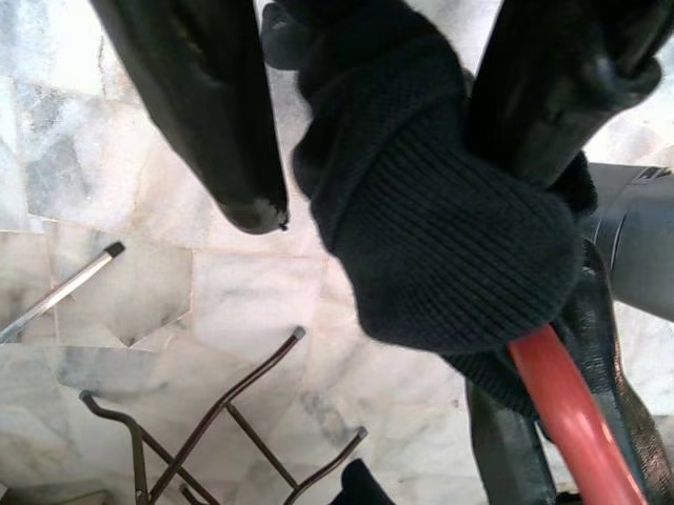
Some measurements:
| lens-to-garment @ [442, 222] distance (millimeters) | 64 |
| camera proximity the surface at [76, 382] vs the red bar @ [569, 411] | red bar @ [569, 411] |
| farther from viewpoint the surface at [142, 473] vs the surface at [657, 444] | surface at [142, 473] |
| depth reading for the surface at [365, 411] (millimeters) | 1128 |
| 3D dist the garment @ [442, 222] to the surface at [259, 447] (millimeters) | 1007 |
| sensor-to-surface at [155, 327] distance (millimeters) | 946 |
